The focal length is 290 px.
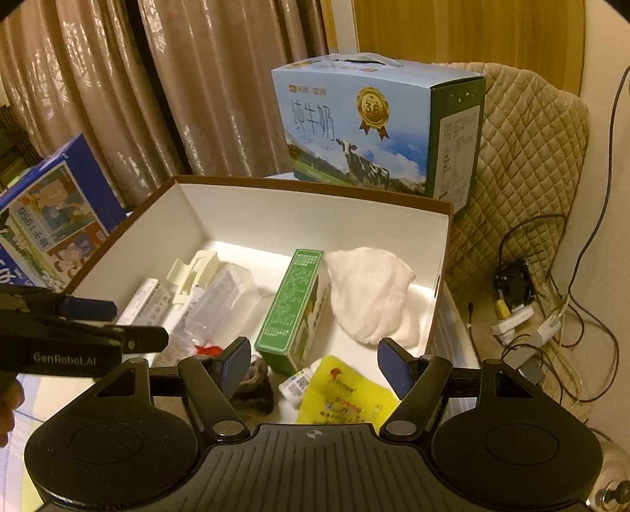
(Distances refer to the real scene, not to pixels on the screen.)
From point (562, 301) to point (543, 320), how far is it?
7.3 cm

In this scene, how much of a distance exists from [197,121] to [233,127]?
0.191 m

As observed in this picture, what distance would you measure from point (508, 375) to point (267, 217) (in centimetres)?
30.1

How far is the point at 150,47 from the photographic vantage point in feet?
2.866

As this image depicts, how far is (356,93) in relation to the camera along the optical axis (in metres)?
0.274

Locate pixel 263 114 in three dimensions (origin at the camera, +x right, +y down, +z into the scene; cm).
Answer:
(-24.8, -76.4, 126.5)

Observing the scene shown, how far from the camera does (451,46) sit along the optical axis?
34.1cm

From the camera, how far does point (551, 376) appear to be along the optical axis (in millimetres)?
471

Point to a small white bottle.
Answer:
[297,382]

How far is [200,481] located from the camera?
0.130 feet

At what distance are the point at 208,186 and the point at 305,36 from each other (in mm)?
1034

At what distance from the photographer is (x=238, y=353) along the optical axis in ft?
0.385

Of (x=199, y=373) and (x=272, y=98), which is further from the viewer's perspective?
(x=272, y=98)

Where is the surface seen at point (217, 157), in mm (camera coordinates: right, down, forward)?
(-502, -596, 1386)

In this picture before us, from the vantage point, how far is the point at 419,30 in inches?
12.99

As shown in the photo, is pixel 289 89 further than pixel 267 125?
No

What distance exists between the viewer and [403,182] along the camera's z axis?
0.997ft

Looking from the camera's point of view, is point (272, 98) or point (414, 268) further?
point (272, 98)
